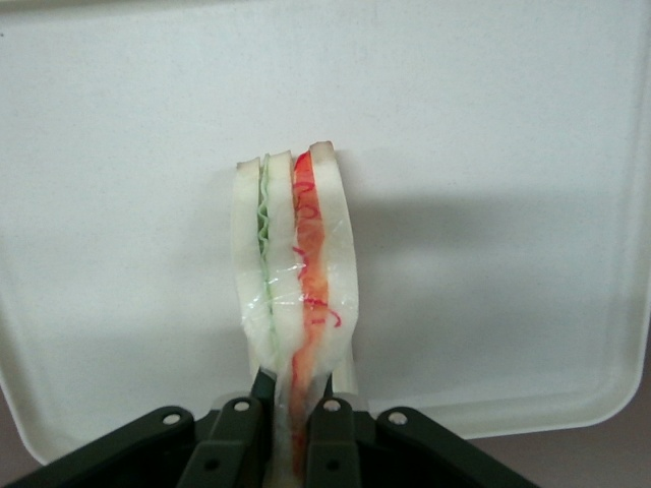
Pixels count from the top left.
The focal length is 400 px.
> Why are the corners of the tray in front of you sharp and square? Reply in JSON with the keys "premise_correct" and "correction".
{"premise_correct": false, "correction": "The visible lower corners of the tray are rounded, not sharp and square."}
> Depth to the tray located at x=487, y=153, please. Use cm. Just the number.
20.8
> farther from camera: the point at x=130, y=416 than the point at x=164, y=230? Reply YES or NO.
YES.
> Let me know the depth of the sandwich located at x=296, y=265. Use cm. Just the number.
14.4
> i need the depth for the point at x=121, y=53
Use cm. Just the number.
19.0
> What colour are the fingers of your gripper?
The gripper fingers are black.
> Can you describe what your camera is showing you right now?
My black gripper is holding a wrapped sandwich with white bread and layers of green and orange-red filling. Behind it is a large, pale tray with rounded corners, which is otherwise empty.
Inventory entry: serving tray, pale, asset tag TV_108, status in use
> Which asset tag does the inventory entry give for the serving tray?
The serving tray's asset tag is TV_108.
